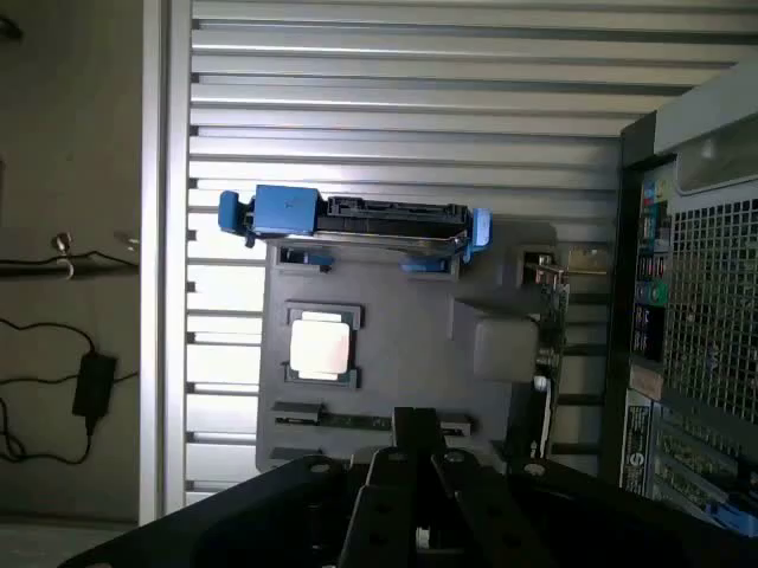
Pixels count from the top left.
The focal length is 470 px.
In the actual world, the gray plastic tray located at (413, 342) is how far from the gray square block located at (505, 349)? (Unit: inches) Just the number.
5.6
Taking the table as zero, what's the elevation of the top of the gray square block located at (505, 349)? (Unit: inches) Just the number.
5.8
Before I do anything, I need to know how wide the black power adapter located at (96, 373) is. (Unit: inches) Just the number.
3.5
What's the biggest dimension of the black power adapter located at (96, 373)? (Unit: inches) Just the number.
8.0
